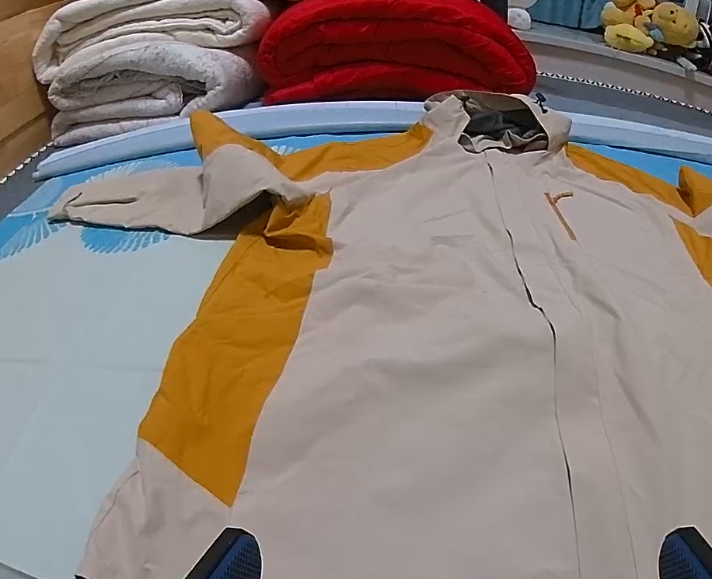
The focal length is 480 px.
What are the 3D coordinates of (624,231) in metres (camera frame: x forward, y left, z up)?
(0.520, -0.321, 0.085)

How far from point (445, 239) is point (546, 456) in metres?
0.277

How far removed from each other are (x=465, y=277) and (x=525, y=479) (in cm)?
21.8

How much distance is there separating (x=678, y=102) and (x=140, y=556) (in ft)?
5.646

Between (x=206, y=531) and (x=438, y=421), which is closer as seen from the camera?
(x=206, y=531)

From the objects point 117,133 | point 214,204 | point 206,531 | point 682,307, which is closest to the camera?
point 206,531

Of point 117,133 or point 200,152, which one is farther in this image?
point 117,133

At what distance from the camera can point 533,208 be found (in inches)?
21.83

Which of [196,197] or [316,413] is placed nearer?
[316,413]

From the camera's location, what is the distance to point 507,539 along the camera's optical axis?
8.99 inches

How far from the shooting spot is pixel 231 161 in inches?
21.36

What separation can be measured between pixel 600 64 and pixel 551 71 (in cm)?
16.0

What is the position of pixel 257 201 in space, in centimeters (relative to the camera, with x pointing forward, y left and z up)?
(57.7, 12.3, 11.0)

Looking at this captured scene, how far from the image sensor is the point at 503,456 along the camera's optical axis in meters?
0.275

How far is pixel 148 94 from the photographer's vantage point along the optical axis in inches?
37.36

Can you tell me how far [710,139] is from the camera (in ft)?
2.943

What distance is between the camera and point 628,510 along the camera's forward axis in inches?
9.00

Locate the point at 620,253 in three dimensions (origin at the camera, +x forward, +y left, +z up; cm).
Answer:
(47.4, -28.8, 5.1)

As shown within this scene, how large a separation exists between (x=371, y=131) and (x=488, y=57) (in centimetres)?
29.0

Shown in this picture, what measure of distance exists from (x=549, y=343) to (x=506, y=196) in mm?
288

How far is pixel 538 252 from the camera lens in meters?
0.473

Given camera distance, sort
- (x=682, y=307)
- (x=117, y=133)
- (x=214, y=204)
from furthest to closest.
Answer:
(x=117, y=133)
(x=214, y=204)
(x=682, y=307)

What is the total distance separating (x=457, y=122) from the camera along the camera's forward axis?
0.703 metres
